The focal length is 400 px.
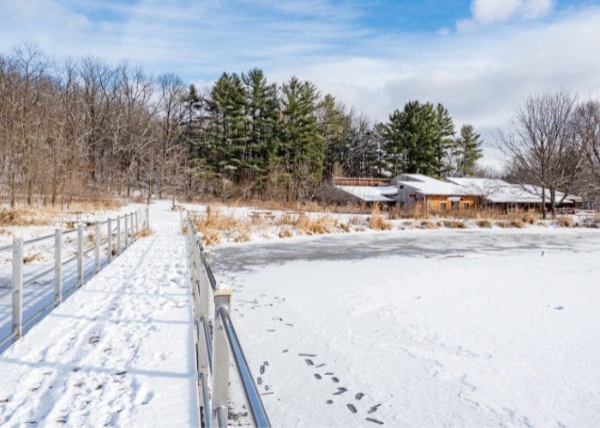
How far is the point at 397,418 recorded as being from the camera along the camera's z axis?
3188mm

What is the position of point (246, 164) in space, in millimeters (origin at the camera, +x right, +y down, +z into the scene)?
(-5443, -5007, 40969)

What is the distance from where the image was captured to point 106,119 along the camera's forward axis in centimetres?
4172

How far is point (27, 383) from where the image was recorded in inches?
117

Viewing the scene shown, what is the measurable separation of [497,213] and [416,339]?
1012 inches

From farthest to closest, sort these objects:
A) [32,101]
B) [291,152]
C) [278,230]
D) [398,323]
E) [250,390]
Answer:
[291,152] > [32,101] > [278,230] > [398,323] > [250,390]

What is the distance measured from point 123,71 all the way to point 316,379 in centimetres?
4797

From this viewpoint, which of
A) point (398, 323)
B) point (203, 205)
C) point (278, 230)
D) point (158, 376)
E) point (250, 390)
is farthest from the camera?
point (203, 205)

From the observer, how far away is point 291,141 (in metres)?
43.0

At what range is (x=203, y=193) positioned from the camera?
41.3m

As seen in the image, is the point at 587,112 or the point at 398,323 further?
the point at 587,112

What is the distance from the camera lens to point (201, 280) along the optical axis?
342 cm

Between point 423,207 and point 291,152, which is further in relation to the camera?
point 291,152

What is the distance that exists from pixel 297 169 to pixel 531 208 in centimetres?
2287

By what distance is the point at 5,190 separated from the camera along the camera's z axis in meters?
21.6

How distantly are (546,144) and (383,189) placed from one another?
50.3 ft

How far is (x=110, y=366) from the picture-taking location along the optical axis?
330 cm

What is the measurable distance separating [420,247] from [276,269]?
685 centimetres

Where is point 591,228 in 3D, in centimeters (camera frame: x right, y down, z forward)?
(1788, 87, 2478)

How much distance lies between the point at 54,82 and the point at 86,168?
38.9 ft

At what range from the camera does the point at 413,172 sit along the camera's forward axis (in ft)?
164

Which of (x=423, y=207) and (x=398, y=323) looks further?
(x=423, y=207)

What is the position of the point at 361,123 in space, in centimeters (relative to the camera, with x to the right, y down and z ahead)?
(845, -1247, 5559)
